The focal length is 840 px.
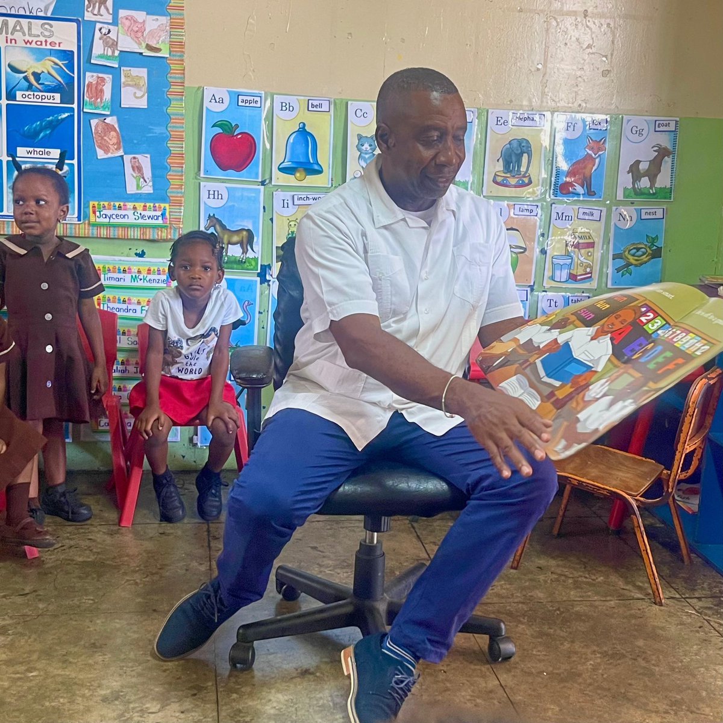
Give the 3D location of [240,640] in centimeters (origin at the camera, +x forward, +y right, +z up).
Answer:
(196, -28, -65)

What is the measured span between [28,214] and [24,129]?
45 centimetres

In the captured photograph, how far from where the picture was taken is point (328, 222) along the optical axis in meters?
1.85

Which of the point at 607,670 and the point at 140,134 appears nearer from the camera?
the point at 607,670

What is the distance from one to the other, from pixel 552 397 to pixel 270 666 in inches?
39.3

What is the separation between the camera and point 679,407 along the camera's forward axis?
2.92 meters

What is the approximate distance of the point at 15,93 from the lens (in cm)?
296

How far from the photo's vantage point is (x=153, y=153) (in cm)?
307

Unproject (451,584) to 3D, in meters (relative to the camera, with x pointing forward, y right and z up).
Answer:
(1.67, 0.18, -0.44)

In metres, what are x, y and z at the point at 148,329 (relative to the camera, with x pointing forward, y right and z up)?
(2.92, -0.74, 0.11)

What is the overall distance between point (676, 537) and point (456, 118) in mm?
1801

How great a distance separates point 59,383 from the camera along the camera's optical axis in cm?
283

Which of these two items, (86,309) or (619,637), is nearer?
(619,637)

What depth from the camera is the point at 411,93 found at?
1.83 metres

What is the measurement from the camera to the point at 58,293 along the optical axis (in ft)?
9.18

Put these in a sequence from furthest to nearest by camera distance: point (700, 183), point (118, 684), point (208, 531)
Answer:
point (700, 183) → point (208, 531) → point (118, 684)

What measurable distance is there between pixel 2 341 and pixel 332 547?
121cm

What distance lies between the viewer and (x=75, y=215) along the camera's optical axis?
10.0ft

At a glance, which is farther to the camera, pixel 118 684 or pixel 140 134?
pixel 140 134

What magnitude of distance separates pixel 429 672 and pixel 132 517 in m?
1.27

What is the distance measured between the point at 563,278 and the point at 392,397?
66.1 inches

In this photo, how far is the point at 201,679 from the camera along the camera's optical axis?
6.27 feet

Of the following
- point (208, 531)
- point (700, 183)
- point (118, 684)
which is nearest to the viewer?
point (118, 684)
